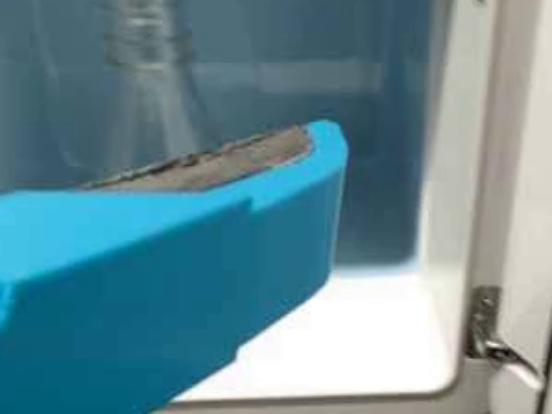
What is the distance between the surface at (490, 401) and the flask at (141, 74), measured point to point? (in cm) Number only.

20.1

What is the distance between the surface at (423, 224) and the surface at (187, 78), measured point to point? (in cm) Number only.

12.8

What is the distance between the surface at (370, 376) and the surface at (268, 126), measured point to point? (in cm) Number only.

21.0

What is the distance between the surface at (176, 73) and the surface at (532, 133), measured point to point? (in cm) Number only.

15.8

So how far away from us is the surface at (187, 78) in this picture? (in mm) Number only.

355

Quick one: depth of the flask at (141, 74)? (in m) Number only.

0.346

